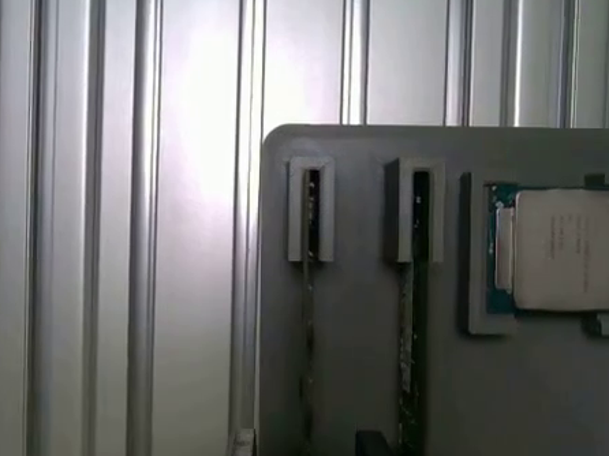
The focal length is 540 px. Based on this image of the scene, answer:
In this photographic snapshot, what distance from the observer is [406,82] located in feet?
0.689

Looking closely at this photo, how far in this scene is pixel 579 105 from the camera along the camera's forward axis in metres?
0.215

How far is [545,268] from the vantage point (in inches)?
7.57

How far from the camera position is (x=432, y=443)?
20.2 cm

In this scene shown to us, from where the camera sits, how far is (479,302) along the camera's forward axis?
0.639 feet

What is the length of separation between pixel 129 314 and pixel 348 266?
8.6 cm

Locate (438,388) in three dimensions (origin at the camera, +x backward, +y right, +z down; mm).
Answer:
(-202, 50, 60)

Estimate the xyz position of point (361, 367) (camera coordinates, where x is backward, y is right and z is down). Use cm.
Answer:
(-20.0, 2.1, 5.2)

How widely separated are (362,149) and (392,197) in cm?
2.4

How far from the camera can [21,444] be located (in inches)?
7.75

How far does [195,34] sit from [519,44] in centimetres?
12.5

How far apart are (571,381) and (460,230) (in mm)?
71

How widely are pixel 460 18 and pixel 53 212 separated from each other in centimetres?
17.4

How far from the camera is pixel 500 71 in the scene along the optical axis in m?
0.214

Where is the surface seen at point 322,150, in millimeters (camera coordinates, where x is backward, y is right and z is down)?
(-202, 7, -29)

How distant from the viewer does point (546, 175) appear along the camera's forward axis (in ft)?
0.677

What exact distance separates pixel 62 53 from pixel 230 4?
6.7 centimetres

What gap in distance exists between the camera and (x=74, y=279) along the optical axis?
0.656 feet
